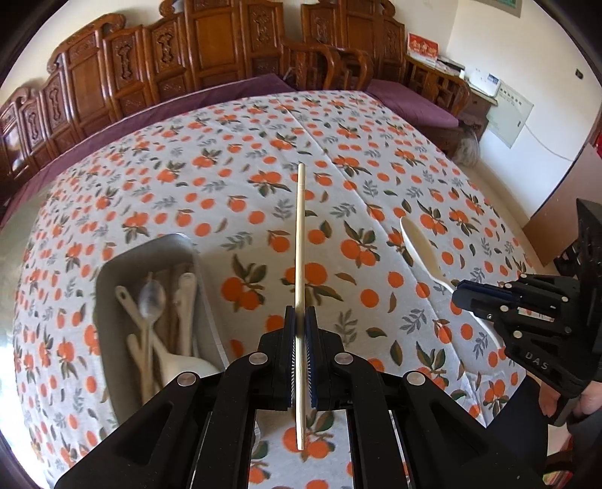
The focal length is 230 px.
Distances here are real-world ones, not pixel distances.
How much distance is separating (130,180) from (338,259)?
38.7 centimetres

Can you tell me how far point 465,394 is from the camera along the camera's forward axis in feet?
0.58

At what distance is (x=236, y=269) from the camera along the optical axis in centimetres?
24.7

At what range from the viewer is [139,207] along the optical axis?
288 mm

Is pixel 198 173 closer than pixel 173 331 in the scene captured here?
No

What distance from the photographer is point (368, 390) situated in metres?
0.06

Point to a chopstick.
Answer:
(299, 245)

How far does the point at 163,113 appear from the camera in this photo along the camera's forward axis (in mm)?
706

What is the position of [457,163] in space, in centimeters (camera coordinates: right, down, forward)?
(114.7, -68.0, 131.0)

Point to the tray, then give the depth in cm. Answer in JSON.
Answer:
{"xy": [112, 339], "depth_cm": 16.3}

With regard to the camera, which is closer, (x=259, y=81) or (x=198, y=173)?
(x=198, y=173)

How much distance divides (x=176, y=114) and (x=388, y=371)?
1015 millimetres

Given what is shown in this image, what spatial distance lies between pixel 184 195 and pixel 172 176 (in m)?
0.06

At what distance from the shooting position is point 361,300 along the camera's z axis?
23.6 centimetres

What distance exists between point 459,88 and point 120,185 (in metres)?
1.47

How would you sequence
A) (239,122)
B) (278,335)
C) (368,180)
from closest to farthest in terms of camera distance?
1. (278,335)
2. (368,180)
3. (239,122)

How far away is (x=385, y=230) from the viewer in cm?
28.8

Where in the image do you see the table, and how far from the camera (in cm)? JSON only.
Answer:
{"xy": [376, 188], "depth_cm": 33.0}

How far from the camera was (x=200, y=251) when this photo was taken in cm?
25.6

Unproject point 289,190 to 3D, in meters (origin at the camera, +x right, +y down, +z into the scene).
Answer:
(-0.015, -0.090, 0.313)
